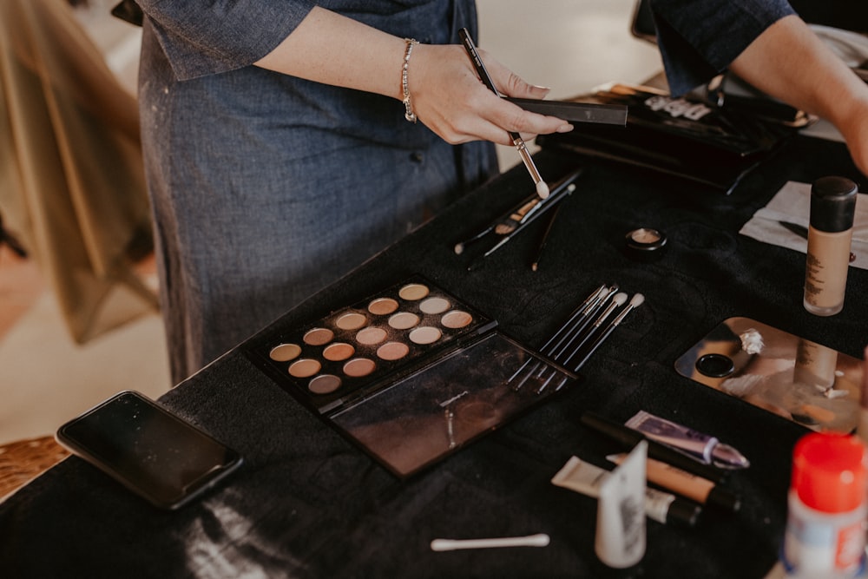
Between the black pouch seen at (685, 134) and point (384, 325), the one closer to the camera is point (384, 325).
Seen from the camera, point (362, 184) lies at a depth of 51 in.
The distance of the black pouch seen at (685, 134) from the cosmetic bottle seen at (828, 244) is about 11 in.
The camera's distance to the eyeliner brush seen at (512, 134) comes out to 42 in.
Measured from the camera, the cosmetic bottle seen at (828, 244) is 38 in away.
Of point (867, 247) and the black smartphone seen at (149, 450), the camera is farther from point (867, 247).
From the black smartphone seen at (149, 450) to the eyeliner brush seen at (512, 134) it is 15 in.
